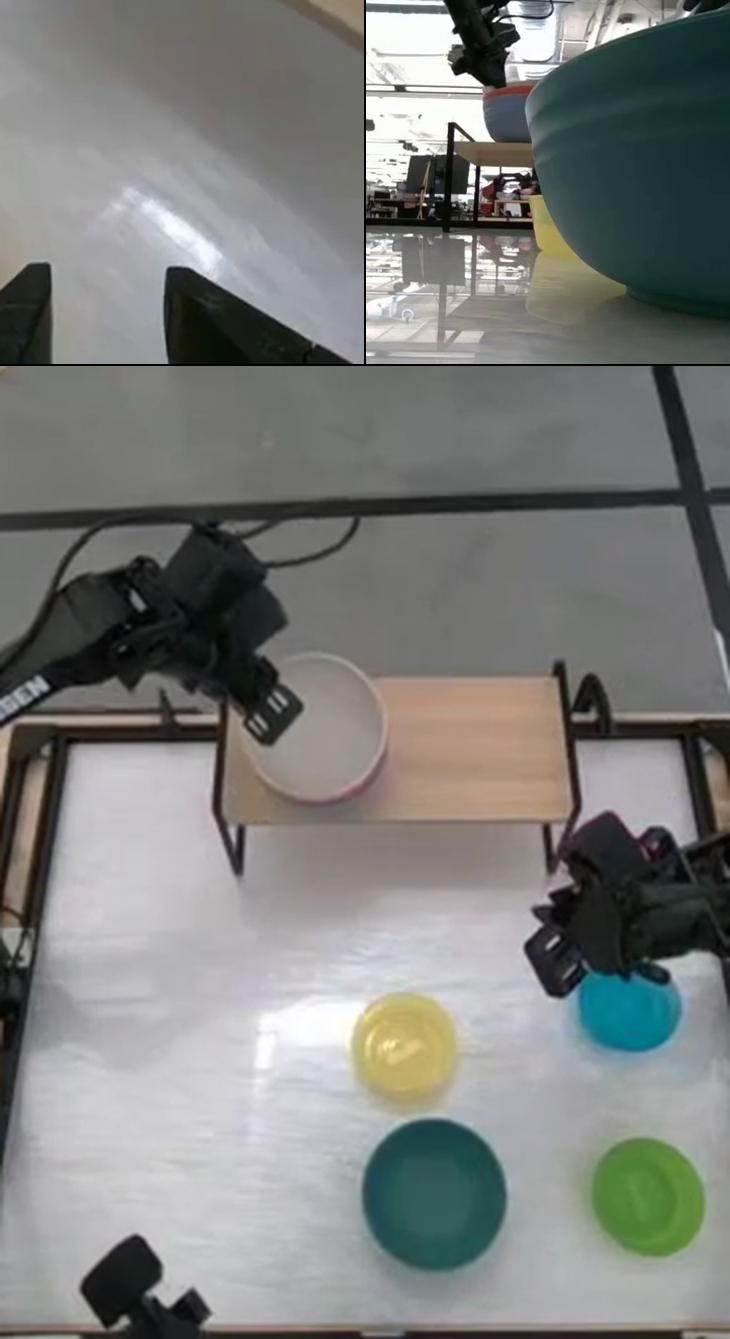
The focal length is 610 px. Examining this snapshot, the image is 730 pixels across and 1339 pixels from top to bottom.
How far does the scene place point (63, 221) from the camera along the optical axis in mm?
399

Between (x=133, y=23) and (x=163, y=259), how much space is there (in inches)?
6.94

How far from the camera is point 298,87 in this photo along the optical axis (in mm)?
440

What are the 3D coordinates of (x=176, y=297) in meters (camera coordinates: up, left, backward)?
(-0.018, 0.001, -0.096)

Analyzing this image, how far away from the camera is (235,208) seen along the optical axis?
40.8cm

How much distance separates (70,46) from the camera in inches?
17.50

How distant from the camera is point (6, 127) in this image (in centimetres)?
42.0

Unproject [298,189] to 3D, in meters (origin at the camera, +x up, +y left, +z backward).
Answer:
(-0.005, -0.071, -0.415)

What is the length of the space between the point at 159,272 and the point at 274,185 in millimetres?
93

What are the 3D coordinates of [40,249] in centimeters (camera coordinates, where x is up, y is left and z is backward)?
(-4.4, 9.2, -39.2)

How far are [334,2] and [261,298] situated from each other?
0.605ft

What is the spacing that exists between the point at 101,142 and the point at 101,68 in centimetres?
5.7

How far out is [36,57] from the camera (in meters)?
0.440

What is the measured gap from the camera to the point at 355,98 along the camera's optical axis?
0.439 meters

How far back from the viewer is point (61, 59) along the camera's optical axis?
44.1 centimetres

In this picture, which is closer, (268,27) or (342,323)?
(342,323)

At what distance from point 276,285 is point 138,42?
7.61 inches

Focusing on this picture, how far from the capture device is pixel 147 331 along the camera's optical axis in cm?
37.8

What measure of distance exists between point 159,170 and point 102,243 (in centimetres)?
6.2
